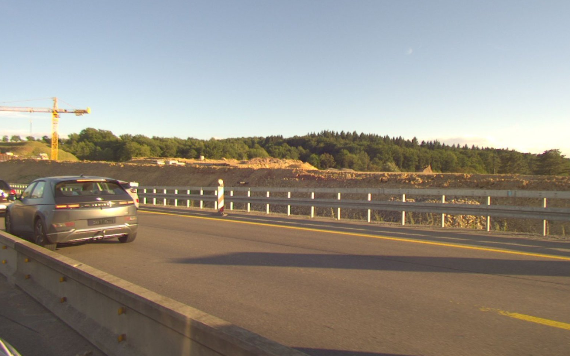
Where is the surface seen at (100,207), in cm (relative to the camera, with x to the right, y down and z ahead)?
(-347, 55, 714)

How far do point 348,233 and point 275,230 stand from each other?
7.22ft

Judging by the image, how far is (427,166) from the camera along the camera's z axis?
3542cm

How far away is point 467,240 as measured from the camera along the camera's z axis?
8575 mm

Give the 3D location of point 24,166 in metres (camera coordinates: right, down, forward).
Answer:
(-55.58, -2.41, 81.71)

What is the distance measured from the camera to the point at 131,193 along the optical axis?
7990 mm

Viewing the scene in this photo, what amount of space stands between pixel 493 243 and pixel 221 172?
90.1 feet

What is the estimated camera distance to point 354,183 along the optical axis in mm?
22100

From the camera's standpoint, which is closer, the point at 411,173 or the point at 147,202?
the point at 147,202

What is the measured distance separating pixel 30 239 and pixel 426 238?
29.3ft

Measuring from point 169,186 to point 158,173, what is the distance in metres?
5.63

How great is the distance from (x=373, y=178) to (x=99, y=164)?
1927 inches

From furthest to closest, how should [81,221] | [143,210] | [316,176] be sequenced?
[316,176]
[143,210]
[81,221]

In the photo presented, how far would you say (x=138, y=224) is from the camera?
759cm

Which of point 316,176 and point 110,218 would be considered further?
point 316,176

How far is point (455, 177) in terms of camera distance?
1905 centimetres

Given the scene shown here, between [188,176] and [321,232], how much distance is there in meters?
27.9

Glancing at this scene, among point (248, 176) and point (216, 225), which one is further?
point (248, 176)

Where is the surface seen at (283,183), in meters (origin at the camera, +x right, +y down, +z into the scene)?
(-0.08, 0.41, 25.70)

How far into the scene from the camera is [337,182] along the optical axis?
23.1 metres

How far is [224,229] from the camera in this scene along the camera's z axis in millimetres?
11239

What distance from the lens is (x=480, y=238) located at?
8.88m

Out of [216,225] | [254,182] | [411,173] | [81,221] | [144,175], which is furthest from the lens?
[144,175]
